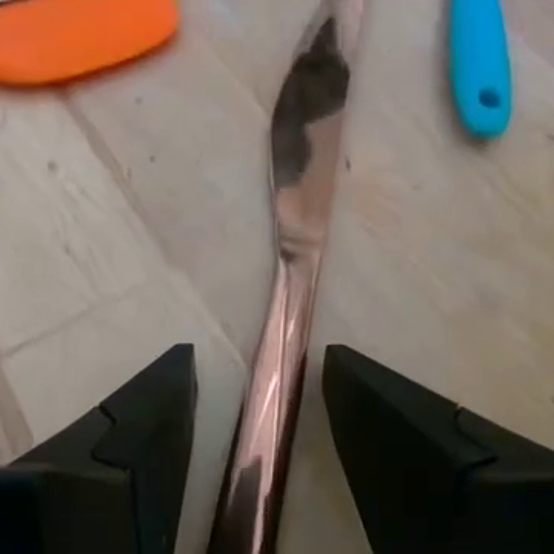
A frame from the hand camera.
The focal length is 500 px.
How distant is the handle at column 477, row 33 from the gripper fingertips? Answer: 11.4 centimetres
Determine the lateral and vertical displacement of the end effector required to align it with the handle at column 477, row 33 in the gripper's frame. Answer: right 6.5 centimetres and up 7.2 centimetres
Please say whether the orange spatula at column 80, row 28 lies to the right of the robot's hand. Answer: no
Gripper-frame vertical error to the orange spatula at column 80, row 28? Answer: up 7.3 centimetres
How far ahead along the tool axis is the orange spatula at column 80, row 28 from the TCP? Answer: 5.9 centimetres
